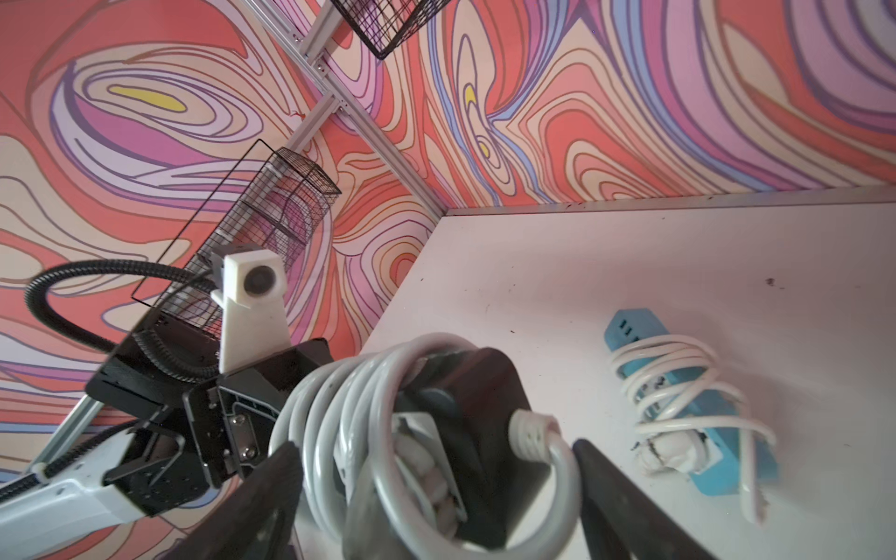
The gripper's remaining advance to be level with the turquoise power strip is 21.2 centimetres.
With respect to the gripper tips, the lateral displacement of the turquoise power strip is 20.9 centimetres to the right.
